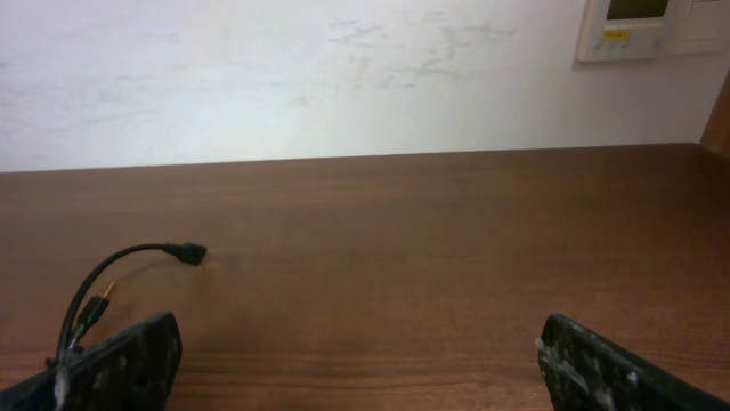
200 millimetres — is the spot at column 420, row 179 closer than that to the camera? no
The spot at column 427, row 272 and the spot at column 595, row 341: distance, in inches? 11.7 inches
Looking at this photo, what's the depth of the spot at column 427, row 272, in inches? 14.5 inches
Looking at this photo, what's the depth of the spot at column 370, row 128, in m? 0.601 metres
